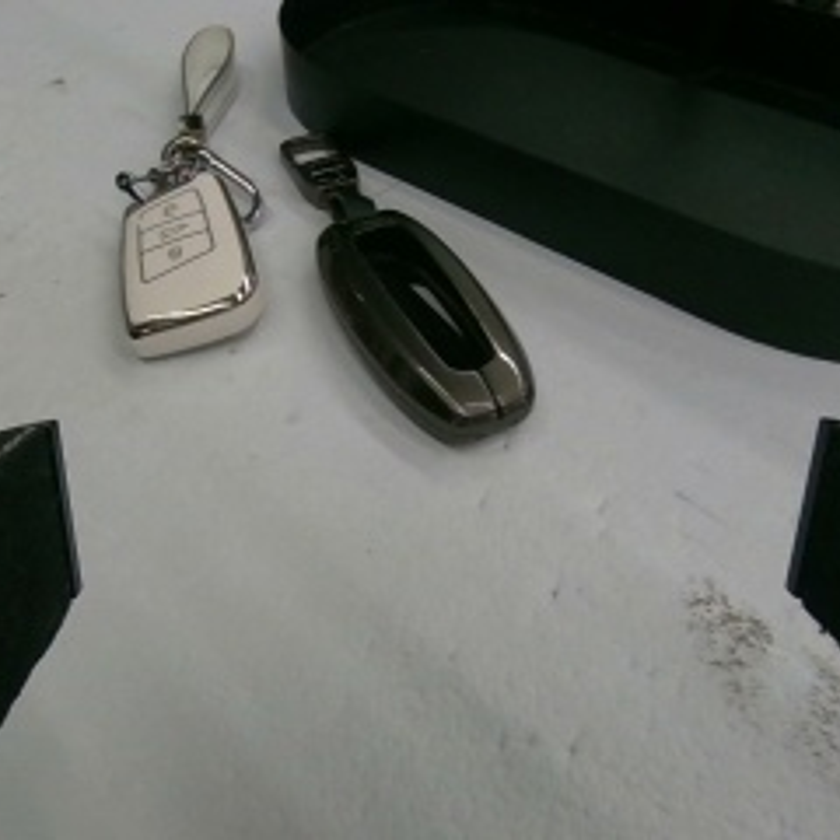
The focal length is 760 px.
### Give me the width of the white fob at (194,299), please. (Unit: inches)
1.5

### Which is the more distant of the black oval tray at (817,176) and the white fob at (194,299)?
black oval tray

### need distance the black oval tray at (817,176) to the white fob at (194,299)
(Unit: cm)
22.5

